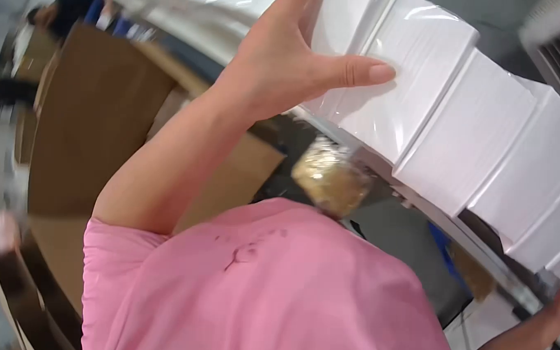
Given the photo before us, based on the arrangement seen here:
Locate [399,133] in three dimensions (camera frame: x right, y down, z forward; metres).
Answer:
(0.083, -0.029, 0.160)

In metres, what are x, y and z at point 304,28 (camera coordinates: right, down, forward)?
(0.015, -0.111, 0.167)

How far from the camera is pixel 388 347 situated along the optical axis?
16.2 centimetres

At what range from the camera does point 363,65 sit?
14.7 centimetres

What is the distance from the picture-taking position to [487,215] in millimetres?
151

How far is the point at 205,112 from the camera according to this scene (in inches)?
6.36

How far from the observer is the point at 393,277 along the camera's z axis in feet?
0.772

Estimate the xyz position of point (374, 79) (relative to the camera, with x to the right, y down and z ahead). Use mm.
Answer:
(60, -64, 149)

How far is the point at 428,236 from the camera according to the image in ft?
3.368

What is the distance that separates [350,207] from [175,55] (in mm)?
514

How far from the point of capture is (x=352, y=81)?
152 millimetres

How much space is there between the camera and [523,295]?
342 mm

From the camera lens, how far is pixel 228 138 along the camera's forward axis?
0.549 feet
